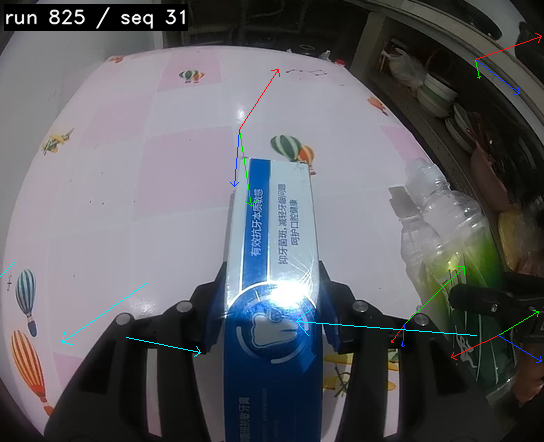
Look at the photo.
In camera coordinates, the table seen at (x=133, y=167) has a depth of 6.3in.
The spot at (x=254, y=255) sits 3.9in from the camera.
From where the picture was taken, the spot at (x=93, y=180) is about 5.7in away.
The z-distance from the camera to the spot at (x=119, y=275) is 4.6in.
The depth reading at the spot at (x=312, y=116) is 8.9in.
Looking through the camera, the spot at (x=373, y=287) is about 5.5in away.
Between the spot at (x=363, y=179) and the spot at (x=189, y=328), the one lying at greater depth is the spot at (x=363, y=179).
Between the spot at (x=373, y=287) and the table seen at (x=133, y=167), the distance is 8.8in.
